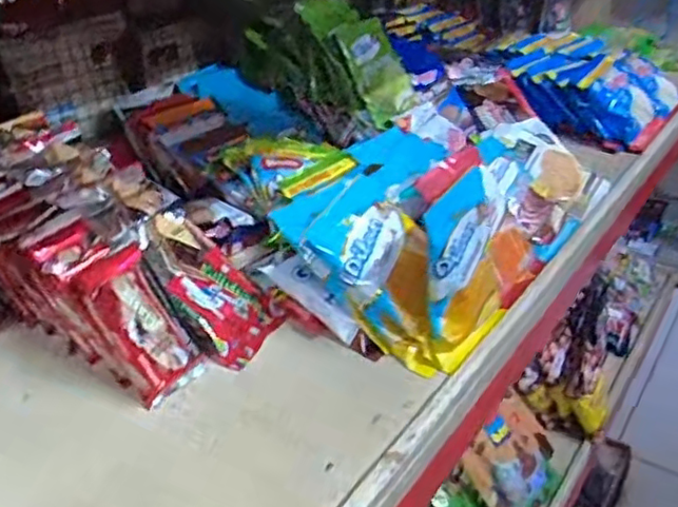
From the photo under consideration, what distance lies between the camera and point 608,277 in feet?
3.432

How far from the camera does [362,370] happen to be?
1.309 ft

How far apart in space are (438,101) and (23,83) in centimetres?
38.6

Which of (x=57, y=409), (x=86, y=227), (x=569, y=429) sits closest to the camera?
(x=57, y=409)

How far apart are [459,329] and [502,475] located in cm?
41.3

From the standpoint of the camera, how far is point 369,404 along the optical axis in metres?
0.372

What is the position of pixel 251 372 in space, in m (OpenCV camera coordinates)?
(-0.053, 0.072, 0.395)

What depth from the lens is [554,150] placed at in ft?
1.923

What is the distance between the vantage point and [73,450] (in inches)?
13.27

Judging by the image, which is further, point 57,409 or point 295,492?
point 57,409

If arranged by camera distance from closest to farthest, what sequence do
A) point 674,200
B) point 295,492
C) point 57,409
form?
point 295,492 < point 57,409 < point 674,200

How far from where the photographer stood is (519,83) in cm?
69.8

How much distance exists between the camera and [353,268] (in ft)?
1.280

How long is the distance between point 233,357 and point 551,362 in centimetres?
55.4

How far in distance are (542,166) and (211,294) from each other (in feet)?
1.035

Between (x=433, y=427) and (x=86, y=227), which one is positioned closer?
(x=433, y=427)

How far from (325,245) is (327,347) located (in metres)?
0.072

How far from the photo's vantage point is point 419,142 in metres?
0.563

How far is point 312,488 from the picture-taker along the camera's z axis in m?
0.322

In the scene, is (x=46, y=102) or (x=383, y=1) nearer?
(x=46, y=102)

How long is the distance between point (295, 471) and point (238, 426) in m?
0.045

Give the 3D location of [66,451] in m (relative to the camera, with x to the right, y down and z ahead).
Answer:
(-0.140, 0.102, 0.336)

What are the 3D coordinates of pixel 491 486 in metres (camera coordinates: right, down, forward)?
(0.170, 0.258, 0.727)
